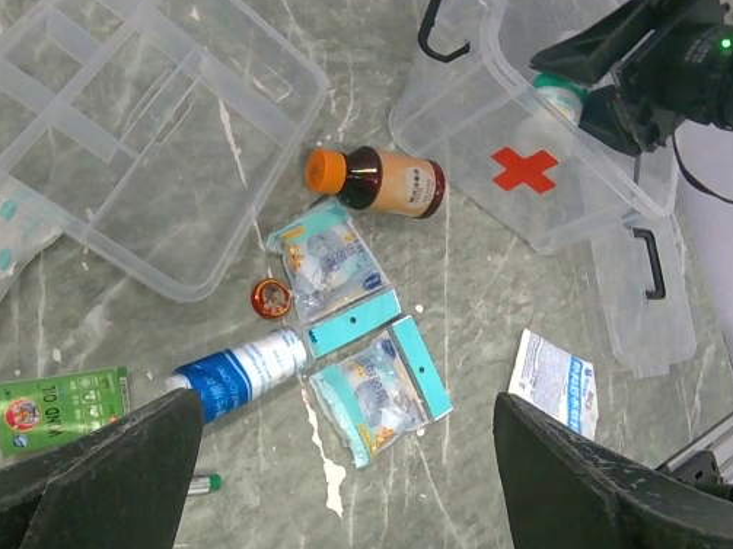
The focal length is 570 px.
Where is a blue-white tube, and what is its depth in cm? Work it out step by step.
Pixel: (229, 377)
Opposite edges: (227, 349), (251, 399)
Apparent size = √((251 − 227)² + (399 − 349)²) = 55 px
Physical size ≈ 3.2 cm
Depth = focal length × physical size / apparent size = 570 × 3.2 / 55 = 33.2 cm
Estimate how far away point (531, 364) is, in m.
0.487
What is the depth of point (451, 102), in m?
0.425
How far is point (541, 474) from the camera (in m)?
0.105
